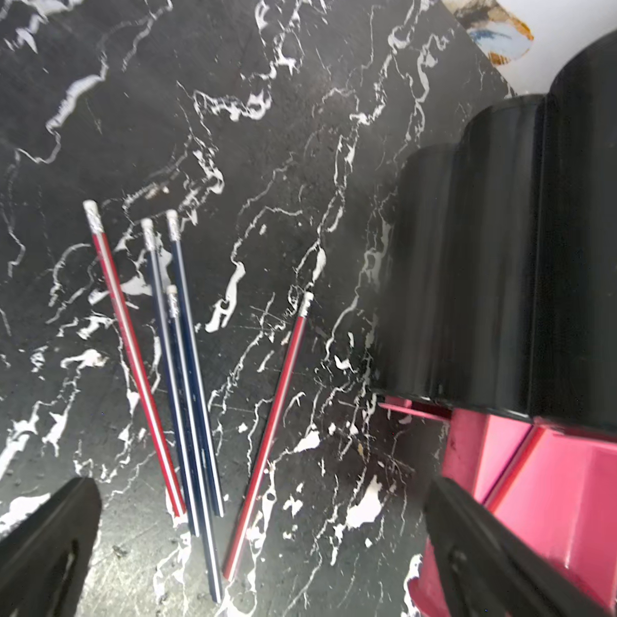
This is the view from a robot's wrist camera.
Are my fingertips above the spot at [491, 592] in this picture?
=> Yes.
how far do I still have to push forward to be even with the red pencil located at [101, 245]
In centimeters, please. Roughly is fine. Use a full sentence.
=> The axial distance from the jaws to the red pencil located at [101, 245] is 14 cm.
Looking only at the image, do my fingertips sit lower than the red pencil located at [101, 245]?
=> Yes.
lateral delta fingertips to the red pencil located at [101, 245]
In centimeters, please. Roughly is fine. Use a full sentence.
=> For the fingers to line up with the red pencil located at [101, 245], the hand should shift 10 cm to the left.
